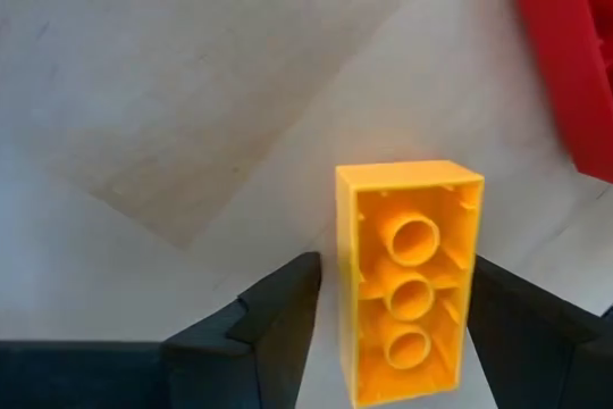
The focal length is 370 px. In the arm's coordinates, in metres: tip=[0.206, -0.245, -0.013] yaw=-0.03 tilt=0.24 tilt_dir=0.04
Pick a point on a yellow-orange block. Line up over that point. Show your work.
Yellow-orange block: pixel (409, 203)
Spot straight below the gripper: (394, 272)
Error right in the image ≈ 0.000 m
Error up in the image ≈ 0.025 m
Image right, in the arm's axes = (cos(yaw), sin(yaw)) = (cos(-0.03), sin(-0.03)) = (1.000, -0.030)
Image up, in the arm's axes = (-sin(yaw), cos(yaw)) = (0.030, 1.000)
Move = error right × image right + error up × image up = 0.000 × (1.000, -0.030) + 0.025 × (0.030, 1.000) = (0.001, 0.025) m
New position = tip + move = (0.206, -0.245) + (0.001, 0.025) = (0.207, -0.220) m
Length of the move = √(0.001² + 0.025²) = 0.025 m
Lined up before moving (within 0.02 m)? 0.025 ≥ 0.02, so no
